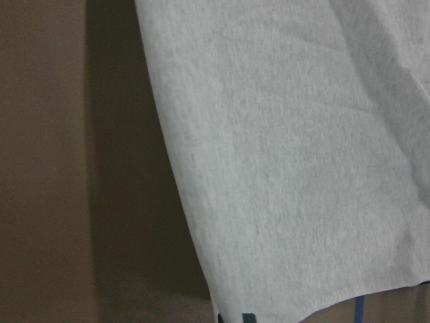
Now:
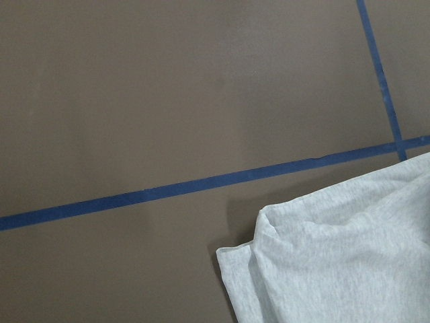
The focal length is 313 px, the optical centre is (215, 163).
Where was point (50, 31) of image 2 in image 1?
out of view
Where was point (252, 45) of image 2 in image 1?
out of view
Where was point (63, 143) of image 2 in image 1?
out of view
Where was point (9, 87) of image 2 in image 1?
out of view
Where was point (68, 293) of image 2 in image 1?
out of view
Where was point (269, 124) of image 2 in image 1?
out of view
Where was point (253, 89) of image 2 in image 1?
out of view
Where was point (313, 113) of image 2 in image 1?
out of view
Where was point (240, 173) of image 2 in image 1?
out of view
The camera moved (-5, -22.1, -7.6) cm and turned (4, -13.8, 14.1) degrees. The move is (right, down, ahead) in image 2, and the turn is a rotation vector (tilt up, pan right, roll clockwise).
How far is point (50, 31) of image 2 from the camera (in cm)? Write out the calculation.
Match in image 1: out of view, so can't triangulate
Depth ≈ 25.3 cm
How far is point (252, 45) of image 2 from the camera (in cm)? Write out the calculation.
Match in image 1: out of view, so can't triangulate
Depth ≈ 28.9 cm
